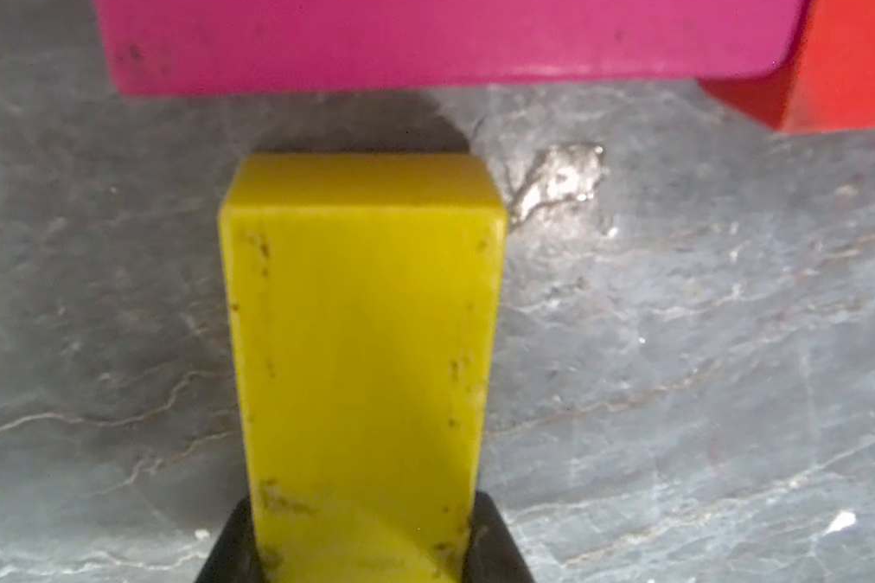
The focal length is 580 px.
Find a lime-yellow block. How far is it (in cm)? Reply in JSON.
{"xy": [361, 242], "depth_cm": 5.9}
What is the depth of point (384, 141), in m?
0.069
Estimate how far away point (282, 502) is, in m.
0.073
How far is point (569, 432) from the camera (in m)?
0.091
